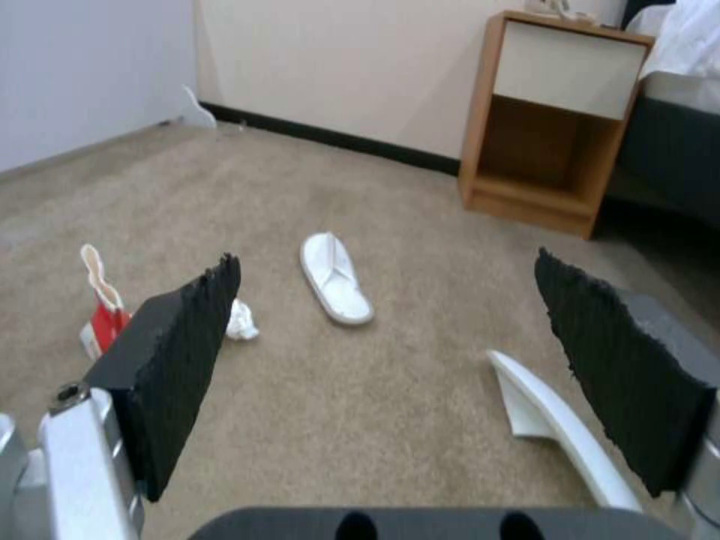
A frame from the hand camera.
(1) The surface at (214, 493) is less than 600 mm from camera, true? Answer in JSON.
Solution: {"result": true}
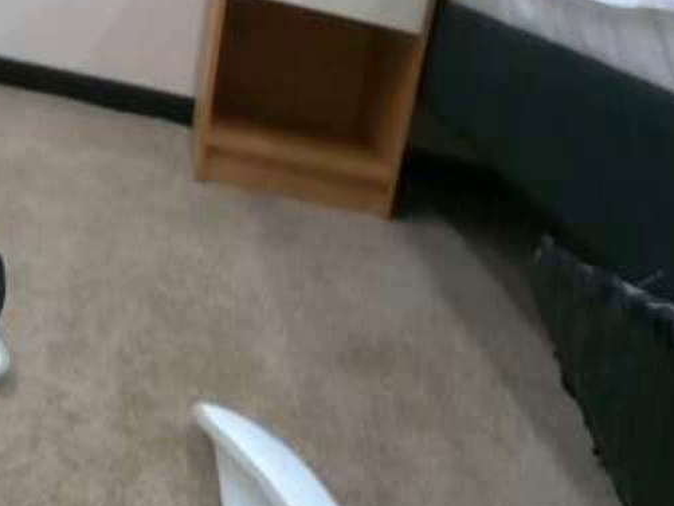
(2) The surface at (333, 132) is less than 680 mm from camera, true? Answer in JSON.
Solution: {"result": false}
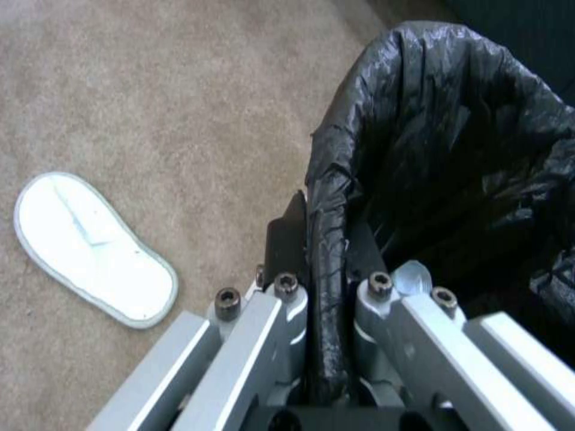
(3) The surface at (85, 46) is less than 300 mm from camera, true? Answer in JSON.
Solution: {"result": false}
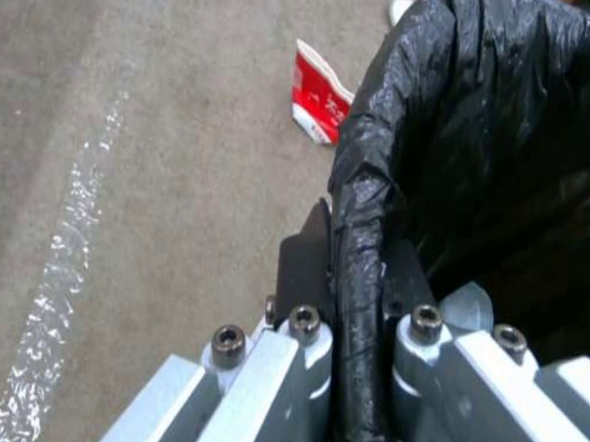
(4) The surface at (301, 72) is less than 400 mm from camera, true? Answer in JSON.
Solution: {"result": false}
